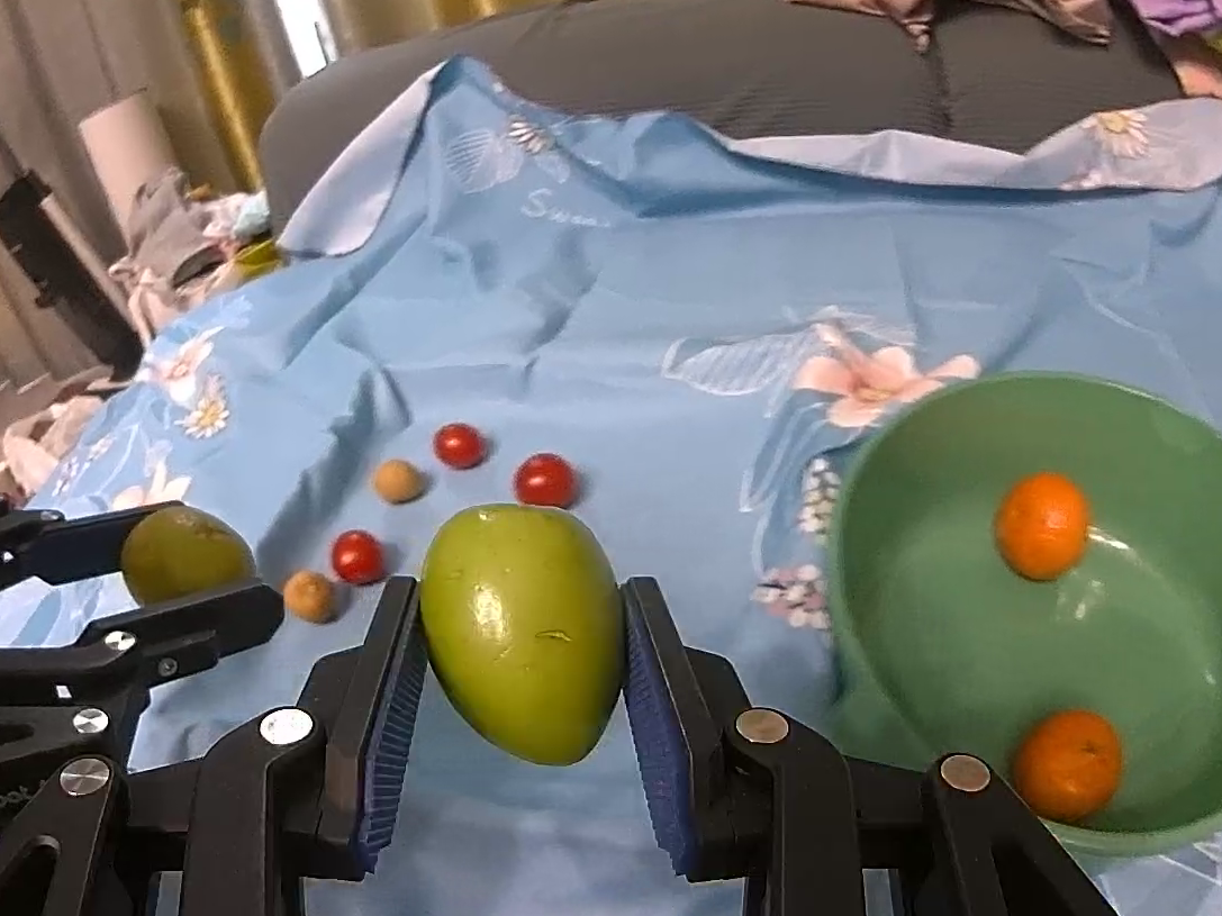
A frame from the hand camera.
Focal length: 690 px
Which of the green mango at (523,623) or the blue floral cloth is the shorter distance from the camera? Answer: the green mango
What would you say the width of the green mango at (523,623) is? Answer: 3.2 cm
Estimate how far the blue floral cloth at (660,304) lies from the green mango at (523,623) in the physical scene. Answer: 40.9 cm
